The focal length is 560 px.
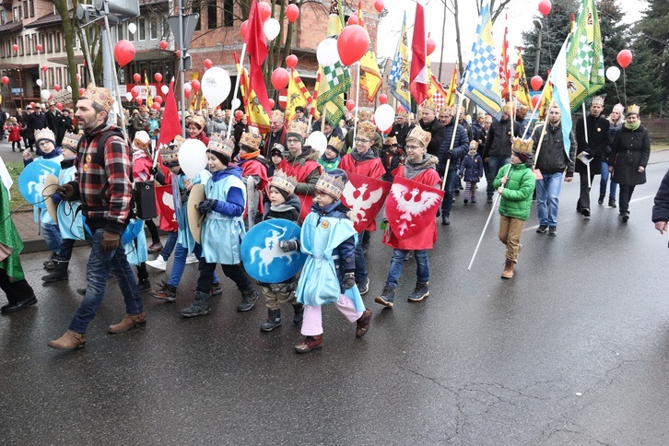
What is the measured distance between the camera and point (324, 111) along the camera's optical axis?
7.53 m

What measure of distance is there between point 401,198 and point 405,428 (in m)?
2.72

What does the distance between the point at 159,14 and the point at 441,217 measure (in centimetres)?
2519

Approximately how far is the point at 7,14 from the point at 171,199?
67.5 meters

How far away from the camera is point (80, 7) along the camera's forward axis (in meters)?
7.85

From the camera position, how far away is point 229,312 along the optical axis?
5.44 meters

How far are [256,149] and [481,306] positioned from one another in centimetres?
293

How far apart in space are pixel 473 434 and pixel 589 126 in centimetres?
921

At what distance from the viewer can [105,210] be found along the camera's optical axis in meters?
4.39

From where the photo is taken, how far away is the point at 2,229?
4941mm

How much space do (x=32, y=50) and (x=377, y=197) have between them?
60.3m

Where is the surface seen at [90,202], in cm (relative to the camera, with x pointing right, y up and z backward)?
(-191, 16, -438)

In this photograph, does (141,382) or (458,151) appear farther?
(458,151)

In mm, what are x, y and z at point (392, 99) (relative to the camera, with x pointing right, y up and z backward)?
(5087, 10871, -49602)

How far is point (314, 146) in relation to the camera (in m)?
6.38

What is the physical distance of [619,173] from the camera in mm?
10460

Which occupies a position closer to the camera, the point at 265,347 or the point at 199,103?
the point at 265,347

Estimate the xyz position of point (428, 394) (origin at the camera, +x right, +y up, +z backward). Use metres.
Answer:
(0.65, -1.20, -3.90)

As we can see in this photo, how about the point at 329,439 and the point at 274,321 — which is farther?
the point at 274,321

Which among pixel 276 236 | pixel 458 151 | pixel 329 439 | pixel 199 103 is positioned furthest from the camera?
pixel 199 103

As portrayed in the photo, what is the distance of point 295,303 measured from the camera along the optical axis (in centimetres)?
512

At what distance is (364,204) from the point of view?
20.0 feet

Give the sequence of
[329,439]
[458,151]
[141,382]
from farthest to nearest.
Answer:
[458,151] → [141,382] → [329,439]
